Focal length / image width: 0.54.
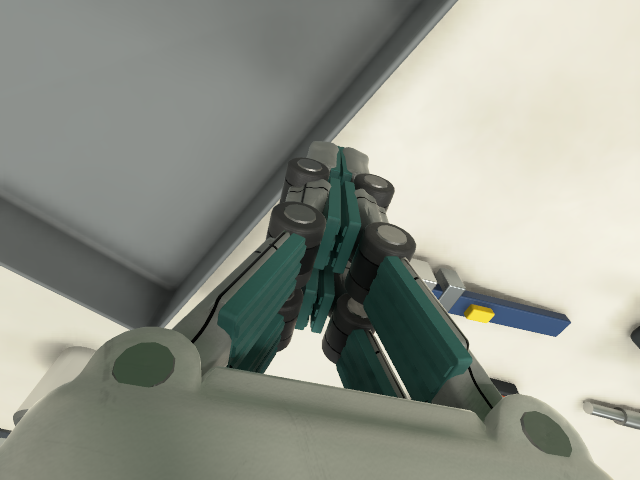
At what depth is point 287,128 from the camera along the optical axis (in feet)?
1.005

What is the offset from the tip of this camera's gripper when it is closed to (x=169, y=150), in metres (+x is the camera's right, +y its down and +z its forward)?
(-0.138, -0.069, 0.172)

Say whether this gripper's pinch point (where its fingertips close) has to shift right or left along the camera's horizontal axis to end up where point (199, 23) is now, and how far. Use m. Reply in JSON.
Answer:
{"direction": "left", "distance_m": 0.092}

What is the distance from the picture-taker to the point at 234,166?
32.7cm

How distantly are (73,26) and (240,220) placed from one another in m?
0.192

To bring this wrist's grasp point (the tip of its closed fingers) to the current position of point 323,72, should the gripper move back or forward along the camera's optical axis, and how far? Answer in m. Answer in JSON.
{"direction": "forward", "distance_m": 0.133}

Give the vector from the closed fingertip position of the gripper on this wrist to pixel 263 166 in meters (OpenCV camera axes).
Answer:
(-0.054, -0.056, 0.178)

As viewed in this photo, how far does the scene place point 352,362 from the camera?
10.5 cm

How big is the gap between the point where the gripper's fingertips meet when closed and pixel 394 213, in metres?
0.221

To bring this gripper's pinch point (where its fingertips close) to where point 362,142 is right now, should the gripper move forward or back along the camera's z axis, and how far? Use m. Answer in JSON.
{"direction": "forward", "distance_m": 0.169}

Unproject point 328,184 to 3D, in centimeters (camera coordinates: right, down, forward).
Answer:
(0.3, -1.8, 11.4)

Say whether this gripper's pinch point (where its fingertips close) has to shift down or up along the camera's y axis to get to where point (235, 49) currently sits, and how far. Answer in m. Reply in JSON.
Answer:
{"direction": "up", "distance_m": 0.135}

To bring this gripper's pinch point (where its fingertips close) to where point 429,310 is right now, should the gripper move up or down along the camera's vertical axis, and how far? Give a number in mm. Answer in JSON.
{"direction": "down", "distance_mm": 26}

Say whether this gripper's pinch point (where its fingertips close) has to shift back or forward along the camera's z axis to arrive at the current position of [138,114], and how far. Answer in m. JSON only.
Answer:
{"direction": "forward", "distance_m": 0.155}

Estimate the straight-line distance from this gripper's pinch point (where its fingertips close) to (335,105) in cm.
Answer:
16.5

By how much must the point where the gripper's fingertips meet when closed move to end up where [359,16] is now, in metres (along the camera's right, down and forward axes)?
(0.026, -0.152, 0.111)

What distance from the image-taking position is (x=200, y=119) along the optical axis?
304mm

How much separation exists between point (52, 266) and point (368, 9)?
356 mm

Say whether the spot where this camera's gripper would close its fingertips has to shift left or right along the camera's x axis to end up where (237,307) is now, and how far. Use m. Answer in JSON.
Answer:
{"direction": "left", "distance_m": 0.017}

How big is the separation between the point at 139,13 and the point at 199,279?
212 millimetres
